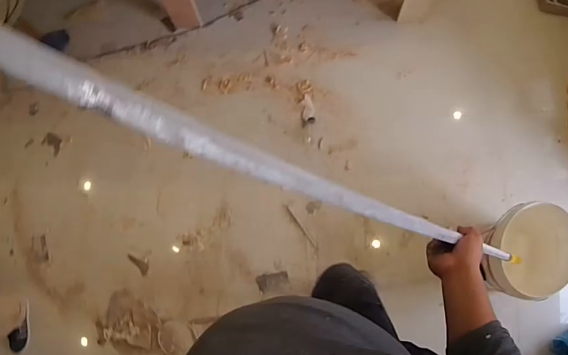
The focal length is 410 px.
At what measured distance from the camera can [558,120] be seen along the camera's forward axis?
57.92 inches

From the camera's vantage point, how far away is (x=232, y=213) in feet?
4.767

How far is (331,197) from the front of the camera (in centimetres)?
35.9

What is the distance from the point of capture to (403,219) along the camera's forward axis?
1.538ft

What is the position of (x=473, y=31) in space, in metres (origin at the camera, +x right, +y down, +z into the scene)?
(0.847, -0.624, 1.571)

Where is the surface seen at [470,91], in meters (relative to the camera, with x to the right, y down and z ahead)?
(0.766, -0.334, 1.510)

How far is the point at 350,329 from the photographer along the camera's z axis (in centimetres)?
40.8

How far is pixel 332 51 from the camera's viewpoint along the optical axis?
1.564 m

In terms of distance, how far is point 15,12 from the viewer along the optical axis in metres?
1.660

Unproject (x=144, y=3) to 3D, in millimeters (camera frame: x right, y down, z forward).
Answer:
(-650, -781, 1659)

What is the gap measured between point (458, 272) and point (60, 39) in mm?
1823

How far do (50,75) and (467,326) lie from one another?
0.555 metres

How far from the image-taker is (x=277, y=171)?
12.22 inches

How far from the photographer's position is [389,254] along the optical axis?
1.405 m

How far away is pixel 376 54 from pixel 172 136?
4.826ft
